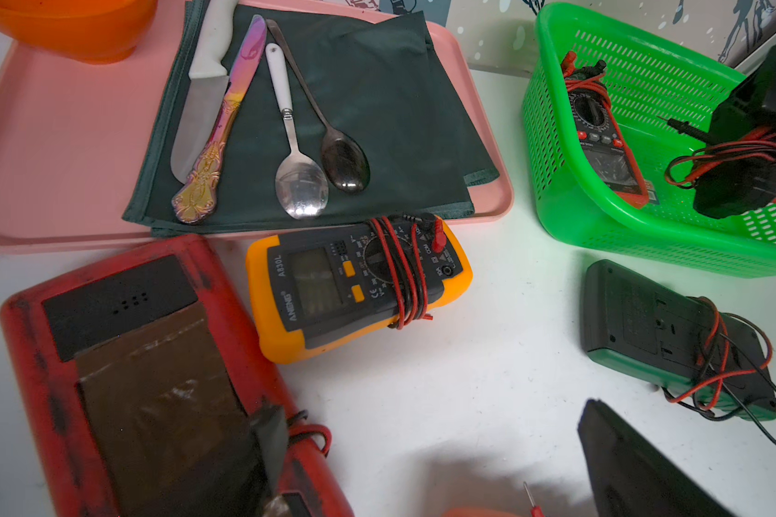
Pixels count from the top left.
If the green basket at column 754, row 248 were knocked straight sideways toward the closer of the photo's left and right edges, which edge would it head for, right or left?
=> right
Which direction, right or left, would you tug the orange bowl at column 68, row 22 to get it farther from the middle of the image?
=> left
